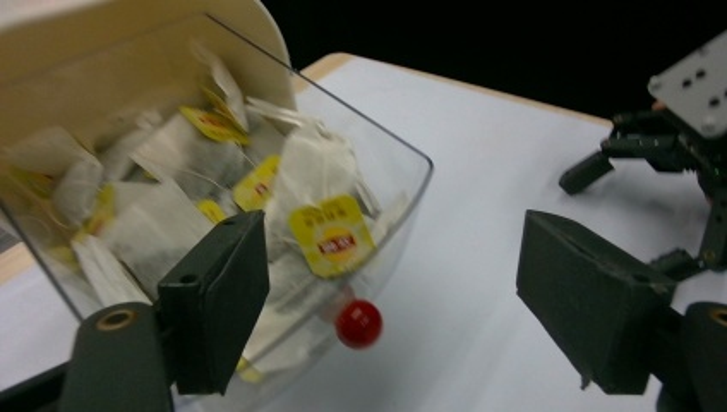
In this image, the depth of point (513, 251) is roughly 30 cm.
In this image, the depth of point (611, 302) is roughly 7 cm.
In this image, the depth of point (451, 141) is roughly 40 cm.
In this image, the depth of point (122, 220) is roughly 15 cm.
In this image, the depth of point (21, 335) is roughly 28 cm.
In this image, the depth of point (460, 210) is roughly 33 cm.
